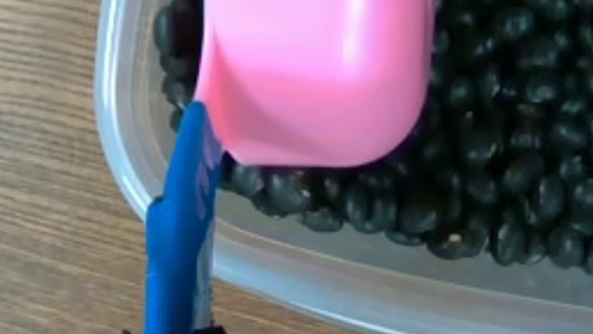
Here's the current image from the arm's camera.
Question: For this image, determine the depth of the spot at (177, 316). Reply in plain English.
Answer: It's roughly 0.081 m from the lens.

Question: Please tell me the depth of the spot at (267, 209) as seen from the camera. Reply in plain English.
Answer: 0.173 m, roughly.

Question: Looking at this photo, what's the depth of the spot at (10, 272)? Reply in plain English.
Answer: 0.221 m, roughly.

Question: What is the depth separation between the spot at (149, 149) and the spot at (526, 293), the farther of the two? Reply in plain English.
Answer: Just about 0.031 m.

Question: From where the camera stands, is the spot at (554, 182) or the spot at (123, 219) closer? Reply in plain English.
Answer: The spot at (554, 182) is in front.

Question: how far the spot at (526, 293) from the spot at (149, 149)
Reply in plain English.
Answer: My estimate is 0.092 m.

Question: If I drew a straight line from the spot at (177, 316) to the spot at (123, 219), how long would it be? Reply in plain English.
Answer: roughly 0.145 m

